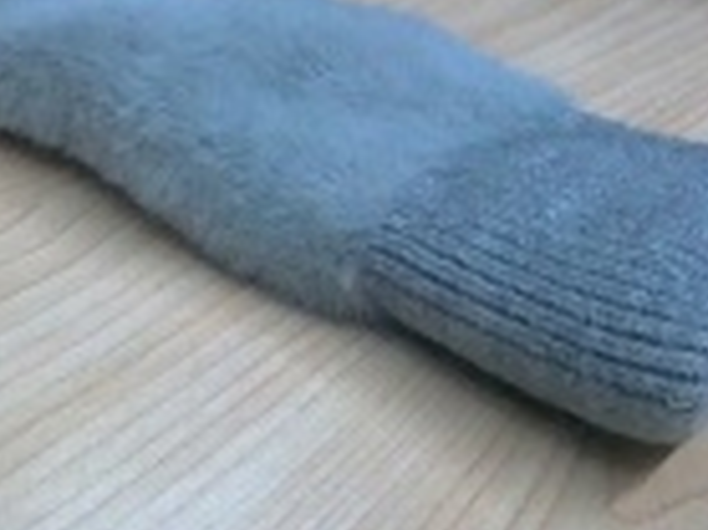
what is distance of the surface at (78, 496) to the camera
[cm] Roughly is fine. 17cm
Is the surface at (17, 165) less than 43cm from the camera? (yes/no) yes
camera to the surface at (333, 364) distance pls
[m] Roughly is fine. 0.21m
